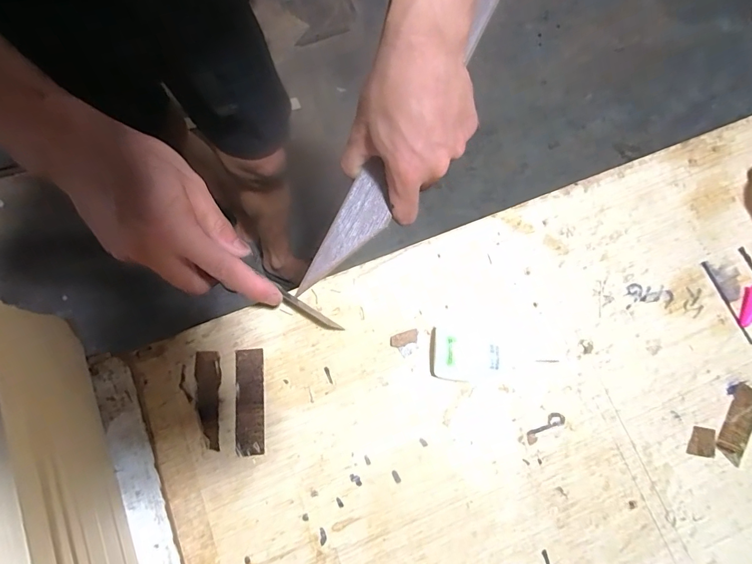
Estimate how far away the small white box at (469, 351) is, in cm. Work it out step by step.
Edge pixels: (429, 355), (500, 354)
Physical size ≈ 5.3 cm
Size in pixels = sqrt((500 - 429)^2 + (355 - 354)^2) = 71 px
Focal length ≈ 400 px
Depth = focal length * physical size / size in pixels = 400 * 5.3 / 71 = 29.9 cm
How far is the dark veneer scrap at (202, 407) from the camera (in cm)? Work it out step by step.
Edge pixels: (211, 350), (207, 448)
Physical size ≈ 7.2 cm
Size in pixels = sqrt((211 - 207)^2 + (448 - 350)^2) = 98 px
Depth = focal length * physical size / size in pixels = 400 * 7.2 / 98 = 29.4 cm
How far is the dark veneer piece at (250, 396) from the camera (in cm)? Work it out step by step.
Edge pixels: (250, 349), (250, 455)
Physical size ≈ 7.9 cm
Size in pixels = 455 - 349 = 106 px
Depth = focal length * physical size / size in pixels = 400 * 7.9 / 106 = 29.8 cm
